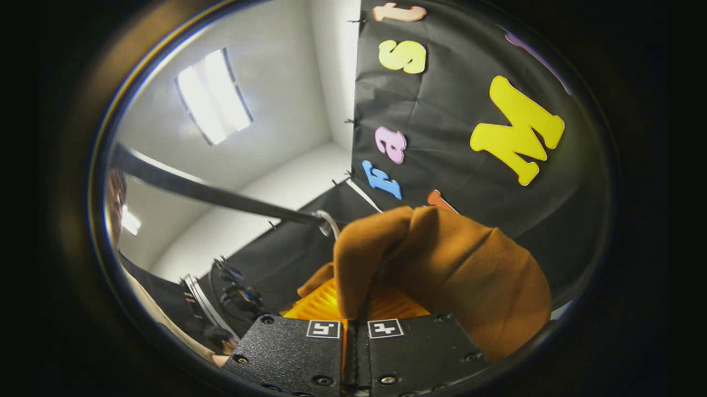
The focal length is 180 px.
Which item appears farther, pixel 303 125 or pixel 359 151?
pixel 303 125

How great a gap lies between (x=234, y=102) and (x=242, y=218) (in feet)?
4.38

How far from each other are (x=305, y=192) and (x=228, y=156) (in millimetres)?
1003

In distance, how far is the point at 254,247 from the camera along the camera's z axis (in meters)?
1.33

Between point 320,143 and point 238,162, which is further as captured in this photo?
point 320,143

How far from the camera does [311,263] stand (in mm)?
1275

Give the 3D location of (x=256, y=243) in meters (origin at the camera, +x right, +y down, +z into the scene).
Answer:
(-0.877, 0.409, 1.344)

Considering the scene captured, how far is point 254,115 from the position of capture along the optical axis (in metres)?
1.30

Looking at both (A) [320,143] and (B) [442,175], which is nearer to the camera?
(B) [442,175]

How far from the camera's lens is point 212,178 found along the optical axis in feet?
4.88

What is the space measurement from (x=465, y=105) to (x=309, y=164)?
194.2 centimetres

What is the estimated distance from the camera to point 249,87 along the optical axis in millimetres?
1003

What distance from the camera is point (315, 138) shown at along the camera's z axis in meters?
2.03

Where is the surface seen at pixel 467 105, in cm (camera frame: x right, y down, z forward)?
(36.0, -35.8, 39.3)

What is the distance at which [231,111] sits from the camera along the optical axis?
3.266ft

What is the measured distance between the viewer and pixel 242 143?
4.769 feet

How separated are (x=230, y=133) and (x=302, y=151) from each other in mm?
1018
